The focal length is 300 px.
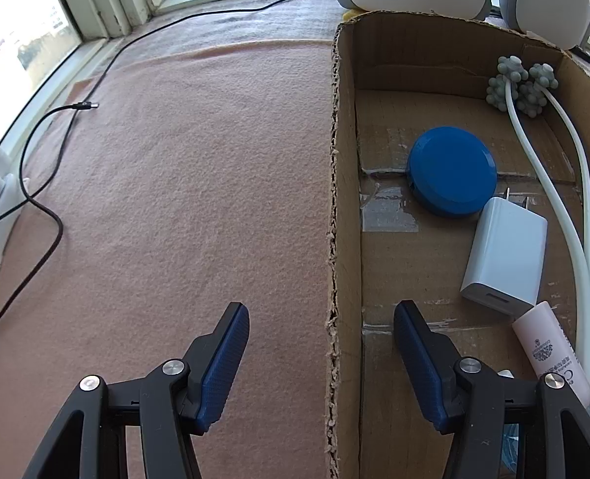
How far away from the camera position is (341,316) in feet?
0.252

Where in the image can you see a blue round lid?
(451, 171)

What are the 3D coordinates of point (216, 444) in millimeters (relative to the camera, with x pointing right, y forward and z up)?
(-38, 113, -94)

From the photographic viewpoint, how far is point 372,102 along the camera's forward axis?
182 mm

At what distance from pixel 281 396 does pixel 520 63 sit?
233 millimetres

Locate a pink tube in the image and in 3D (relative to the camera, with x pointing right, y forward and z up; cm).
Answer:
(554, 357), at (10.1, 8.1, -4.9)

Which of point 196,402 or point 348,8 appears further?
point 348,8

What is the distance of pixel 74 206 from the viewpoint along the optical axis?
0.617 ft

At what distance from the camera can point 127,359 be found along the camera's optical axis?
0.135m

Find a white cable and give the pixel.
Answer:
(568,223)

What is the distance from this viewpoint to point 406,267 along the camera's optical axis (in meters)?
0.134

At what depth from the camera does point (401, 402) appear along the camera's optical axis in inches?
4.24

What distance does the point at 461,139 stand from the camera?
0.135m

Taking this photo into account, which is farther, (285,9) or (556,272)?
(285,9)

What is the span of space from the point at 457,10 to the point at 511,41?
0.452 ft

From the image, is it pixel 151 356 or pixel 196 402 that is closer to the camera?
pixel 196 402

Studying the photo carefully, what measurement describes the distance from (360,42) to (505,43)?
4.00 inches

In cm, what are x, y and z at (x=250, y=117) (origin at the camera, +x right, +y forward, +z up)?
(-3.2, 19.7, 8.4)

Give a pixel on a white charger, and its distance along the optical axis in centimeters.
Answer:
[505, 257], 10.7 centimeters

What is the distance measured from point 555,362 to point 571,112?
0.558 feet

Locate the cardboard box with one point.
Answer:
[342,198]

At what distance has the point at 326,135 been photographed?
0.591 feet
